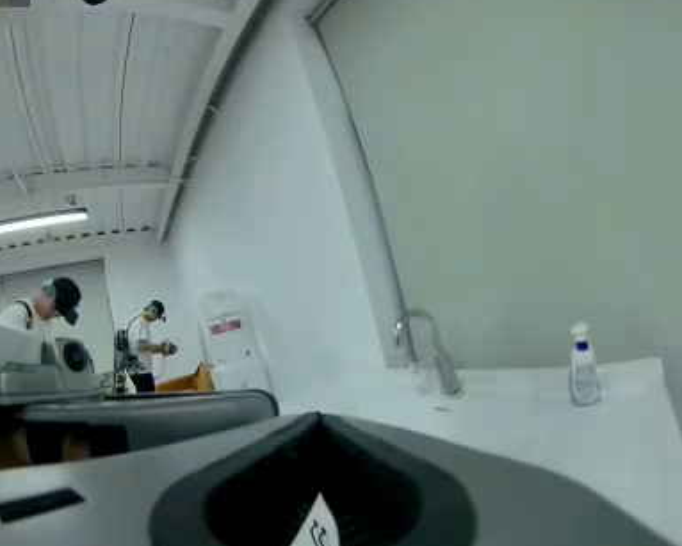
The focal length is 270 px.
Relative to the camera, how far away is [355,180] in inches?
38.71

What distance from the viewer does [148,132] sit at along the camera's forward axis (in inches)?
70.00

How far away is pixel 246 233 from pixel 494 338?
134.7 centimetres

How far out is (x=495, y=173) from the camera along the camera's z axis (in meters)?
0.69

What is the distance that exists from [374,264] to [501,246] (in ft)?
1.38

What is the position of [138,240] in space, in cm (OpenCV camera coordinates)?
(-301.6, -50.7, 341.7)

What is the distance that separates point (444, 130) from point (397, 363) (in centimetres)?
80.4

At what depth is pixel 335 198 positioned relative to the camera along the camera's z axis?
0.95m

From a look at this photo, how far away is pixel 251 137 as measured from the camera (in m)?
1.33

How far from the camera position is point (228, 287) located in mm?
1846

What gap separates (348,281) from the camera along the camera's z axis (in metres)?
0.97

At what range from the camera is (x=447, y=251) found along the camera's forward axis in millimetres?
838

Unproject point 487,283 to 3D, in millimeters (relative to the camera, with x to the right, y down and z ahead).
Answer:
(441, 29, 755)

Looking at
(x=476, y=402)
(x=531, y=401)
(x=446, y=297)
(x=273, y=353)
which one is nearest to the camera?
(x=531, y=401)

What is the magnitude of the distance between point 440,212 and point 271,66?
1.09m

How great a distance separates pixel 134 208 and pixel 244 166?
2.50 m

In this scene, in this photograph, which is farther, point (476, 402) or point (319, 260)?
point (319, 260)

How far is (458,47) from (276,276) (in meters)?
1.20

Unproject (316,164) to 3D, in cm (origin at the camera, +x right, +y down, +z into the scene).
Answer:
(-9.5, -42.3, 100.3)

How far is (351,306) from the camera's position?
970 mm

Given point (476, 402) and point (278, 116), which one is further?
point (278, 116)

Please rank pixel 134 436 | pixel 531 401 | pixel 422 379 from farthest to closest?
pixel 422 379, pixel 531 401, pixel 134 436

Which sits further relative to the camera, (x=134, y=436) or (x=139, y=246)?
(x=139, y=246)
